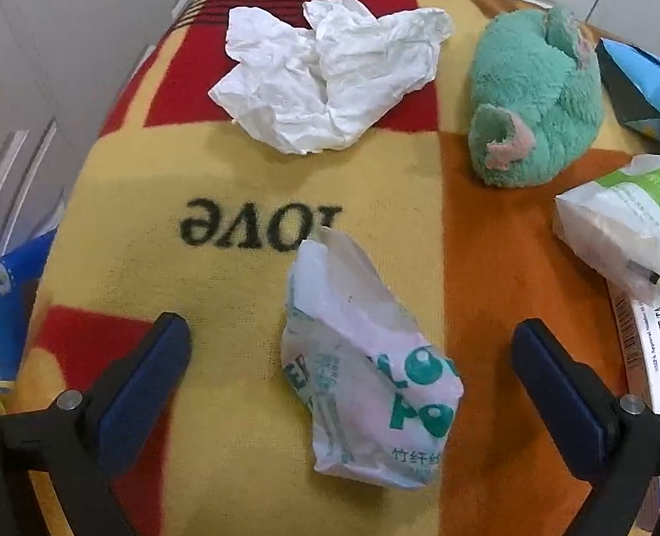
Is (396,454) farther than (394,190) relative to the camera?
No

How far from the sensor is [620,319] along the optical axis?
0.376 ft

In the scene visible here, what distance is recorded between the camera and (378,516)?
0.094 metres

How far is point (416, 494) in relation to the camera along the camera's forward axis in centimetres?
9.7

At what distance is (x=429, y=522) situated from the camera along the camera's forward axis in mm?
93

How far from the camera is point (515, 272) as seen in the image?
0.126 m

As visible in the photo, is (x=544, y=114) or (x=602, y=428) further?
(x=544, y=114)

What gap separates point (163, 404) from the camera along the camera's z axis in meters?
0.093

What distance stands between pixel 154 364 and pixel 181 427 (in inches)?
0.94

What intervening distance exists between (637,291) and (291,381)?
11.3 centimetres

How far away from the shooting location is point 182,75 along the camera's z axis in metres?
0.153

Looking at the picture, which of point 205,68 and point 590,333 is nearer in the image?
point 590,333

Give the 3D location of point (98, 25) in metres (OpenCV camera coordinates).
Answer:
(-0.405, -0.391, 0.469)

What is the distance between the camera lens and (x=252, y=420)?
103 mm

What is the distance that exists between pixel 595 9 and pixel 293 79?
1.534 m

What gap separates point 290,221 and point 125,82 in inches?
28.66

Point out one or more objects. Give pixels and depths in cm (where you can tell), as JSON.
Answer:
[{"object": "blue bag", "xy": [6, 297]}, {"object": "white-green bag", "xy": [637, 221], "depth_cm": 9.8}, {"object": "green plush toy", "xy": [537, 102], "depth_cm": 11.3}, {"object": "blanket-covered table", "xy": [231, 309], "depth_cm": 11.5}]

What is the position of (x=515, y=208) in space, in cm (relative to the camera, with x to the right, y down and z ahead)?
(7.3, -2.2, 13.7)
